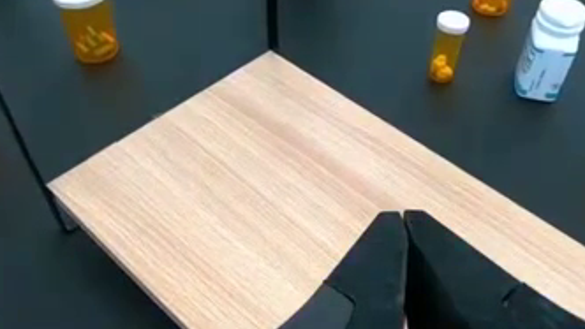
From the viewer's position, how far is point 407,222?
9.8 cm

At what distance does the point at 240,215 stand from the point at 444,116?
8.48 inches

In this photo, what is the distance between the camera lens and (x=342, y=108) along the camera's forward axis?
1.380 ft

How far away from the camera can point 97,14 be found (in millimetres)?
498

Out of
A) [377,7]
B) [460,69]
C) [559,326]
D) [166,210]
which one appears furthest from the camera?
[377,7]

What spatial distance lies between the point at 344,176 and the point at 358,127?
0.155ft

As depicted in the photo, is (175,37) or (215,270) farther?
(175,37)

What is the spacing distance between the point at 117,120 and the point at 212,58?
10.5cm

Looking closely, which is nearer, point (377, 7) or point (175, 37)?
point (175, 37)

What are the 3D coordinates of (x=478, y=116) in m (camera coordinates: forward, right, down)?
(0.479, 0.161, -0.041)

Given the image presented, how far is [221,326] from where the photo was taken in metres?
0.310

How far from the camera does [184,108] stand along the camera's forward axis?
42.1 cm

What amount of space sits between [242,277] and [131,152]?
124 mm

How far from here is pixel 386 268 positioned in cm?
7.9

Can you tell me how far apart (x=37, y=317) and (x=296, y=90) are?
22.7 cm

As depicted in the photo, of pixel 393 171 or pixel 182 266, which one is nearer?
pixel 182 266

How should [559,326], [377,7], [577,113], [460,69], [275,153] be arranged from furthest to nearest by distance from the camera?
[377,7]
[460,69]
[577,113]
[275,153]
[559,326]

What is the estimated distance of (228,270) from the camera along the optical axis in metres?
0.333

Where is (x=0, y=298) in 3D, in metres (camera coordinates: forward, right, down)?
(0.376, -0.180, 0.083)

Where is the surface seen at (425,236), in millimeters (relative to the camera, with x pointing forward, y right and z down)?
(90, 21, 11)

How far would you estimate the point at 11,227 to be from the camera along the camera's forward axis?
1.349 ft

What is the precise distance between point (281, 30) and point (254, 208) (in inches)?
10.06

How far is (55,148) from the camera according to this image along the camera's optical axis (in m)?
0.460
